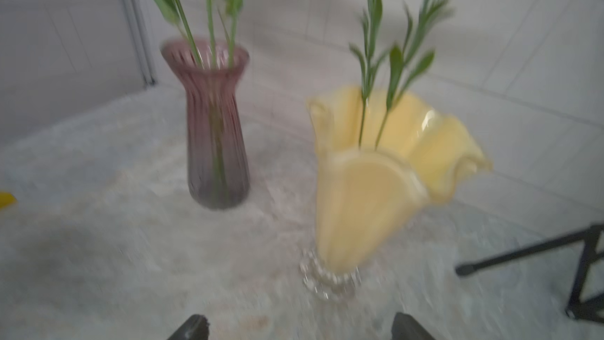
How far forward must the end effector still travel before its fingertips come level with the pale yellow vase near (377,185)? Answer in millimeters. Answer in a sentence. Counting only the direction the gripper points, the pale yellow vase near (377,185) is ahead of the jaw tips by 89 millimetres.
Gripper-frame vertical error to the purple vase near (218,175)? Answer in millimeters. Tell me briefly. Move the gripper 70 millimetres down.
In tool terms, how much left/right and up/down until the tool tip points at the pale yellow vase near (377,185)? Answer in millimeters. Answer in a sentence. The in-plane displacement between the gripper axis and the pale yellow vase near (377,185) amounts to 53 millimetres right and 12 millimetres up.
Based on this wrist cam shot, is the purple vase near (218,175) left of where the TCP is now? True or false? true
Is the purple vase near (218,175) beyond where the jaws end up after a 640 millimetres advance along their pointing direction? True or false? false
